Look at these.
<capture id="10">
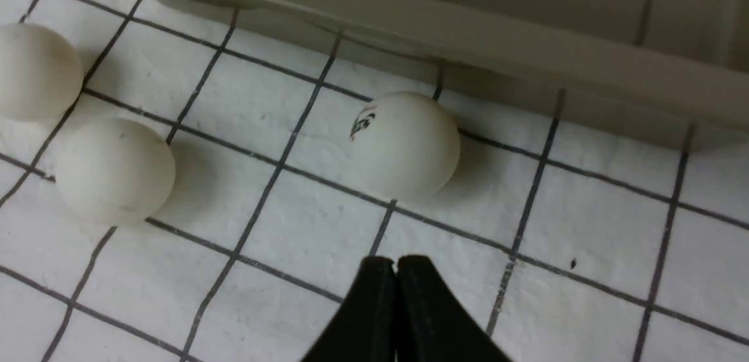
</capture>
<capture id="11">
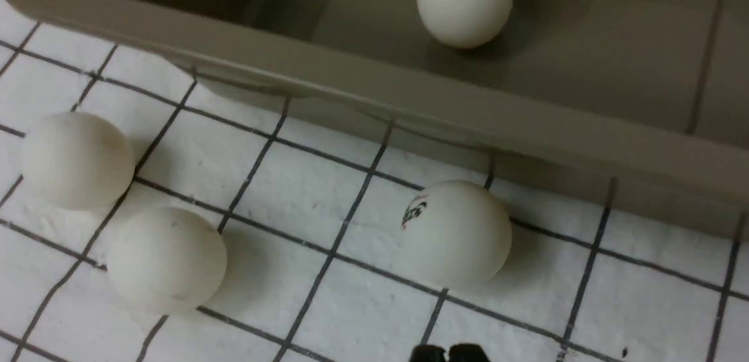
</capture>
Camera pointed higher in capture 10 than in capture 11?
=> No.
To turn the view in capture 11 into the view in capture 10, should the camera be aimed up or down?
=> Down.
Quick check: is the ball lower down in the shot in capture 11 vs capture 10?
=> Yes.
